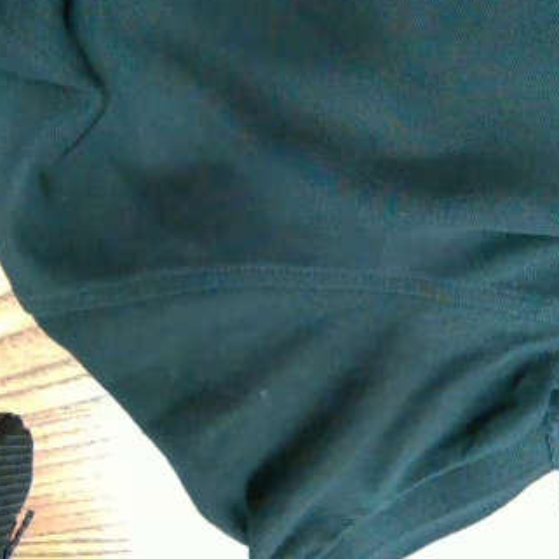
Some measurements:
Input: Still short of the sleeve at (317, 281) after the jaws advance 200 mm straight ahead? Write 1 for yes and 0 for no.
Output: 0
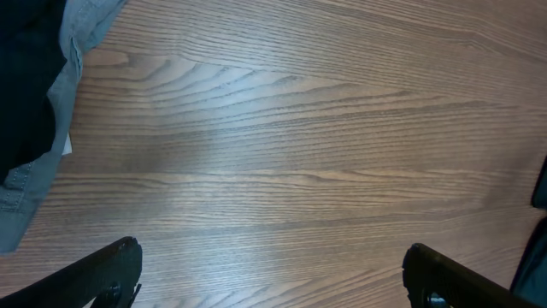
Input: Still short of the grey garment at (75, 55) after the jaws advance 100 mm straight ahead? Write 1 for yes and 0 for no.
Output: 1
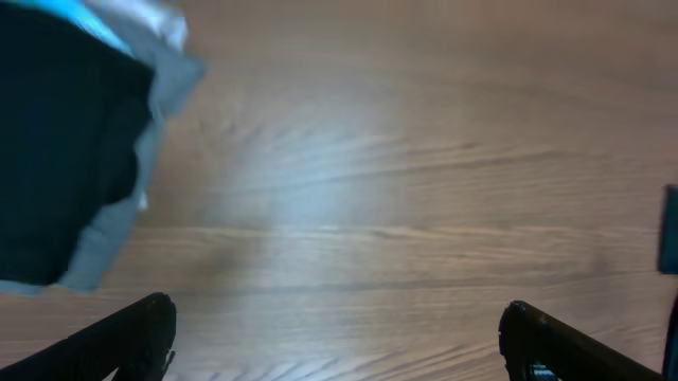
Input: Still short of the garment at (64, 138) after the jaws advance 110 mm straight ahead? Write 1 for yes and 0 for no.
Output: 1
